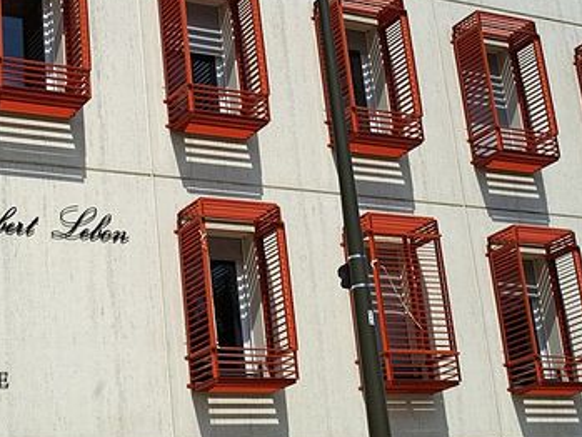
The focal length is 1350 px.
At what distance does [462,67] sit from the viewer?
25.5m

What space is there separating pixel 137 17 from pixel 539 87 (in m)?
8.33

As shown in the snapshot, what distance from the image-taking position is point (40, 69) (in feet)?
66.3

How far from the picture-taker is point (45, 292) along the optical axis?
64.3 ft

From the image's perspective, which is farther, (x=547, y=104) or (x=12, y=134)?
(x=547, y=104)

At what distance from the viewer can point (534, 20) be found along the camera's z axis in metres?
27.3

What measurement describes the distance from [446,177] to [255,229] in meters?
4.53

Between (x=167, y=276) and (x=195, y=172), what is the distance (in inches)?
76.2

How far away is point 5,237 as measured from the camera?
770 inches

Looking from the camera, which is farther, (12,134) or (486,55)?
(486,55)

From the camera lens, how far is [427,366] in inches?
883

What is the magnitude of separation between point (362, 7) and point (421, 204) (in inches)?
145

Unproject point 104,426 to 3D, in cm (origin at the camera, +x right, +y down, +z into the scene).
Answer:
(-269, 299, 1943)

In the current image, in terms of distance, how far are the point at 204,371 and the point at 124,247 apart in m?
2.25

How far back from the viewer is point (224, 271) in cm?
2220

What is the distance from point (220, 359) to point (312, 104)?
16.5 feet

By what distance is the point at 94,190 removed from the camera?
2068 centimetres

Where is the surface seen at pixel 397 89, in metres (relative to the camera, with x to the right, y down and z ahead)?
(1.92, -2.33, 24.28)

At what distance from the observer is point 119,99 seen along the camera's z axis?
21.4 m

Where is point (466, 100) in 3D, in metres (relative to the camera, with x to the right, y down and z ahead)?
(3.26, -2.19, 25.18)

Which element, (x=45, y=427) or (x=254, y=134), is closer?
(x=45, y=427)
